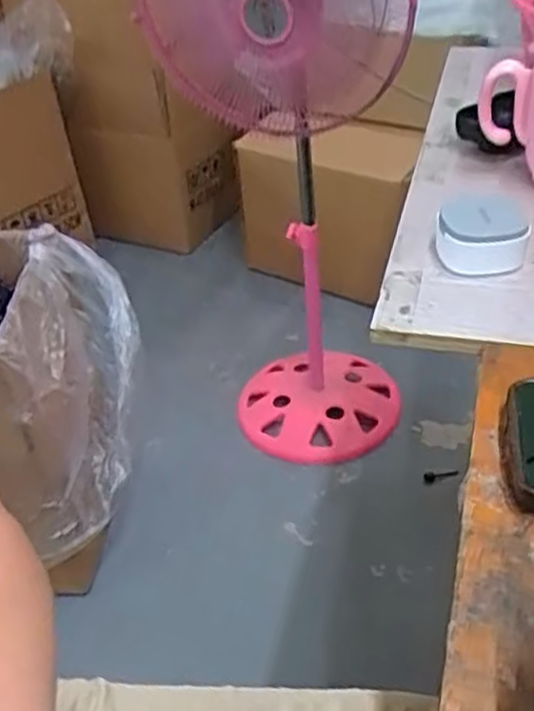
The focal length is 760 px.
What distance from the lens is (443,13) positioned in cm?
159.2

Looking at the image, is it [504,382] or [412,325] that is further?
[412,325]

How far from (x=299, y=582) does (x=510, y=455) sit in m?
0.934

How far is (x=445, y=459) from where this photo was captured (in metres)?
1.306

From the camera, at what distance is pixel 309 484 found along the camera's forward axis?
130.4 centimetres

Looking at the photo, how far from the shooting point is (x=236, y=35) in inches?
40.04

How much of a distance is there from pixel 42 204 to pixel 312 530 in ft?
3.536

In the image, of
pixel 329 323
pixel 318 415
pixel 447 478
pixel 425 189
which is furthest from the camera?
pixel 329 323

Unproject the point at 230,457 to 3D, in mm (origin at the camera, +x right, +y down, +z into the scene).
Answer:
(-66, 189, 1384)

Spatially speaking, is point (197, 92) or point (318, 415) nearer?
point (197, 92)

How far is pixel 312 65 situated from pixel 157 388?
28.71 inches

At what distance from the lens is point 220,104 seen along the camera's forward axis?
3.515 feet

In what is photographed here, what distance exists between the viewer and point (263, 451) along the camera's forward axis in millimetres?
1377

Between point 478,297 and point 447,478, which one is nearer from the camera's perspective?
point 478,297

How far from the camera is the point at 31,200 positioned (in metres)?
1.852

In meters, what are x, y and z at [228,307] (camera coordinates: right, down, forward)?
(-0.086, -0.106, 1.777)

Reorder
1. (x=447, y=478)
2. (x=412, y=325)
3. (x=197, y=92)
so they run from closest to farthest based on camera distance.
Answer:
(x=412, y=325)
(x=197, y=92)
(x=447, y=478)

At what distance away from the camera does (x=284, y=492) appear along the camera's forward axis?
129.8 cm

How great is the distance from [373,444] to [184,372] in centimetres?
44.4

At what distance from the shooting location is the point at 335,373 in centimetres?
147.8

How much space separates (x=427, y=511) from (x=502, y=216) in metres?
0.837

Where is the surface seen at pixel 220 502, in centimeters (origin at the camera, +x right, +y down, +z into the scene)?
(-8.2, 26.0, 132.3)

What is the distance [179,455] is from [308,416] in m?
0.252
